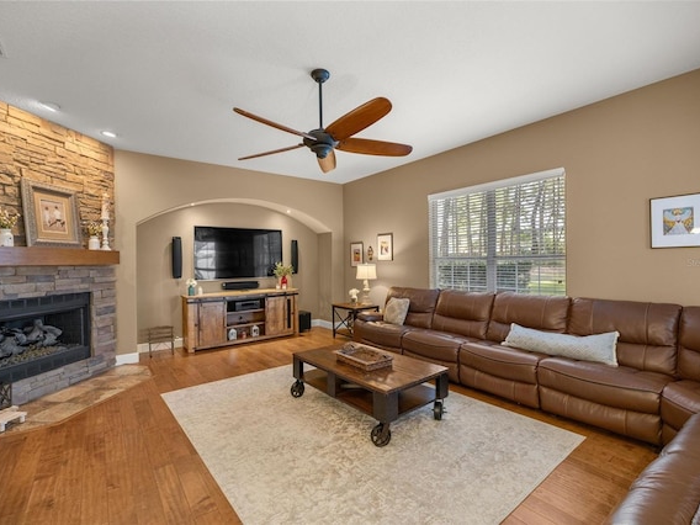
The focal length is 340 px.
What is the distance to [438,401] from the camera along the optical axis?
290cm

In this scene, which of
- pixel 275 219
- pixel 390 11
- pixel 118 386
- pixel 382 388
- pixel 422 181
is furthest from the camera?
pixel 275 219

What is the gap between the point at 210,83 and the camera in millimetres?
2833

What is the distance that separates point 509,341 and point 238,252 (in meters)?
4.50

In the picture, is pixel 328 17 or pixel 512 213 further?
pixel 512 213

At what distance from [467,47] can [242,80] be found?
1.79 meters

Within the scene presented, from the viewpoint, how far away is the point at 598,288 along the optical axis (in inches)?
139

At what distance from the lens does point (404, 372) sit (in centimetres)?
282

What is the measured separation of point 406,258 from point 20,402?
4944 millimetres

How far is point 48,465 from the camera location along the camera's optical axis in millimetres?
2199

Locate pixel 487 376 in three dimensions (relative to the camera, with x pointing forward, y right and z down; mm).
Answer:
(3350, 1334, 1113)

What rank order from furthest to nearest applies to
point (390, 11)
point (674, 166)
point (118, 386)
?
point (118, 386) > point (674, 166) > point (390, 11)

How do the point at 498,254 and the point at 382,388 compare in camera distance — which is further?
the point at 498,254

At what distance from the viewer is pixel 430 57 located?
2.56 metres

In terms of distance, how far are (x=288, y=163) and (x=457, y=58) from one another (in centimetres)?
317

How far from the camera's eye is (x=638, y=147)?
3.24 meters

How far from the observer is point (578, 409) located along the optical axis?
108 inches

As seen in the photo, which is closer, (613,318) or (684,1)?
(684,1)

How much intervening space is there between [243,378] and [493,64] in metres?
3.92

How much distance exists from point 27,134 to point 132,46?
2.06m

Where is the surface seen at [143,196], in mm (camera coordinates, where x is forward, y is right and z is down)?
(4559, -2869, -914)

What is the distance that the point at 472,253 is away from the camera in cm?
470

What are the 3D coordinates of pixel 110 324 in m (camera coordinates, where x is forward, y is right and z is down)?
(4.20, -3.08, 0.80)
